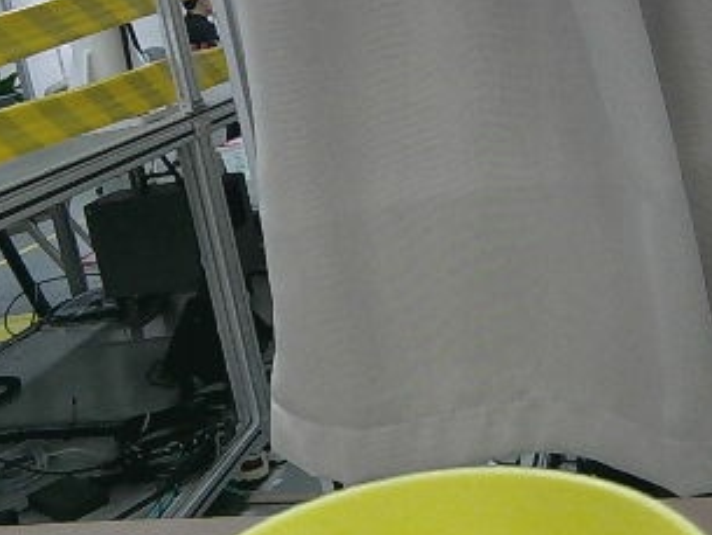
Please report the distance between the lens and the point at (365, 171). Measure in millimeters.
928 mm.
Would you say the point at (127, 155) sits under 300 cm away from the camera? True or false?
True.
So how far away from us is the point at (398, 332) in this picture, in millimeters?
948 mm.
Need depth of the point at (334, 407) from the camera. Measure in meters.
0.960 m.
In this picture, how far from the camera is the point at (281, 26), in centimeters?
90.3 cm.
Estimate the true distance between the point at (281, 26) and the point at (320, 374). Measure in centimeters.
30.3 cm.
